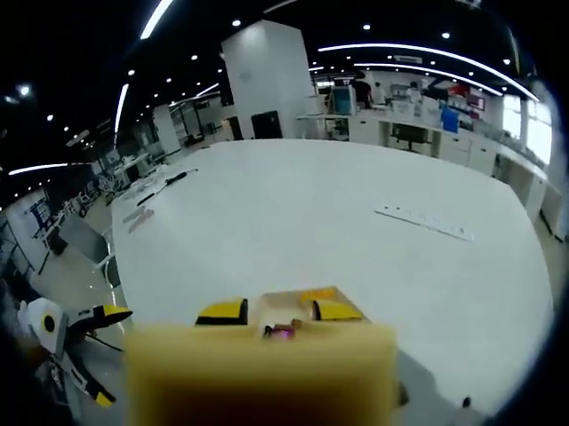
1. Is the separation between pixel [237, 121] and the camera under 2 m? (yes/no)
No.
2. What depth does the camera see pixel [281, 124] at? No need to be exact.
262 cm.
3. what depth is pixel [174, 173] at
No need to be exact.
109 cm.
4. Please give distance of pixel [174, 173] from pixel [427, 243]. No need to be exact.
133 cm.
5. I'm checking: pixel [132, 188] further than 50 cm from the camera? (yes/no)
Yes.
